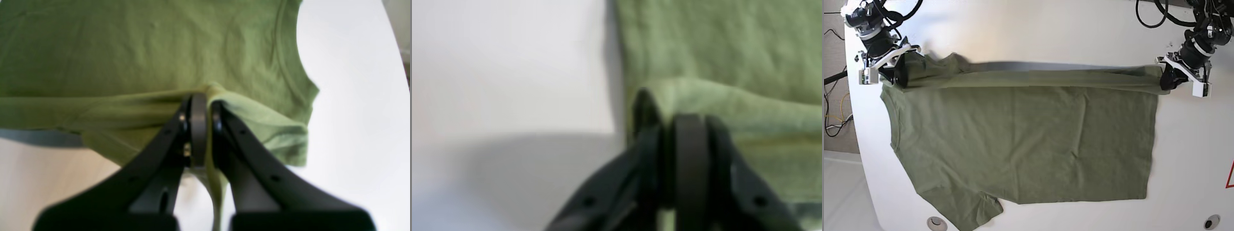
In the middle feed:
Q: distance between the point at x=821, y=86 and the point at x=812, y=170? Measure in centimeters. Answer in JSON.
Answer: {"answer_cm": 5.1}
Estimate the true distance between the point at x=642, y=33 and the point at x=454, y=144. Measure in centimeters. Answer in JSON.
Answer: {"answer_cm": 9.6}
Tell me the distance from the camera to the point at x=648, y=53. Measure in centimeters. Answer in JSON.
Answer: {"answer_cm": 18.9}
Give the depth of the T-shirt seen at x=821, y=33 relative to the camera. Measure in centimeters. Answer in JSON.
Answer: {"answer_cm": 19.8}
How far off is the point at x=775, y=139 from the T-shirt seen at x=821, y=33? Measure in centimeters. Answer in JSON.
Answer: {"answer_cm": 7.7}
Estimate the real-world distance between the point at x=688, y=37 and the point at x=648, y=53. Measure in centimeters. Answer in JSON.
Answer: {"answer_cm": 2.4}
